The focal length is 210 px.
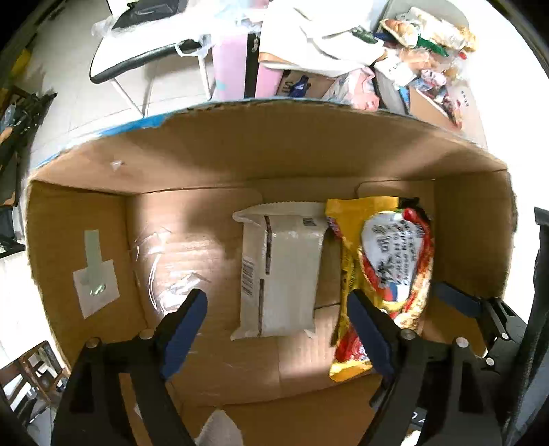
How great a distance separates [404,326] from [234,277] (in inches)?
6.49

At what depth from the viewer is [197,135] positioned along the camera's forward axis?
0.218 feet

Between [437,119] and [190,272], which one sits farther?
[437,119]

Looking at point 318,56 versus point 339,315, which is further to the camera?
point 318,56

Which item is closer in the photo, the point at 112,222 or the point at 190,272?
the point at 112,222

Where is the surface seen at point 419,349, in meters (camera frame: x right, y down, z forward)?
(0.054, 0.044, 0.056)

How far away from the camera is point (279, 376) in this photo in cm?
18.5

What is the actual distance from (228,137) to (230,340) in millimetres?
168

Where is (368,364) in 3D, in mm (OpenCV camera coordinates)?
(88, 125, 159)

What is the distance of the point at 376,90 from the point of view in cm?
50.9

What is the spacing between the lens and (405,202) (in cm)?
16.0

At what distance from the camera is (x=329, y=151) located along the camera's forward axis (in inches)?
3.91

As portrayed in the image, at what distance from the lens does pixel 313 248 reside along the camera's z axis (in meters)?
0.146

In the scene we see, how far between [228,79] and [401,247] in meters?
0.712

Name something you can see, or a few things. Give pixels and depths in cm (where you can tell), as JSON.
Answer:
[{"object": "white snack packet", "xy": [279, 271], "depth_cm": 14.2}, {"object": "white label", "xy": [94, 278]}, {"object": "pink case", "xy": [233, 58], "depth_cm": 44.4}, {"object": "cardboard box", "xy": [274, 154], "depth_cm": 10.1}, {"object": "chair", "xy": [144, 58]}]

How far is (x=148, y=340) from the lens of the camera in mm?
64

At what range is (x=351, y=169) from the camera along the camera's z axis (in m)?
0.142

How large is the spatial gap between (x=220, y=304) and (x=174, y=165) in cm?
11.8
